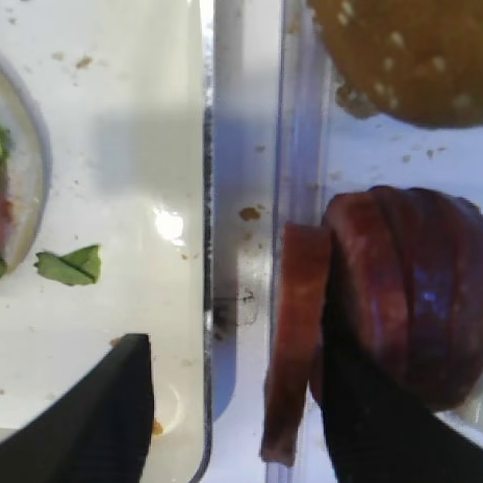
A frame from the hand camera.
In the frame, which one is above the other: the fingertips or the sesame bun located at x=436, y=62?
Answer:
the sesame bun located at x=436, y=62
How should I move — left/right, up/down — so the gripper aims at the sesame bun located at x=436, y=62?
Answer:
right: 34 millimeters, then up: 70 millimeters
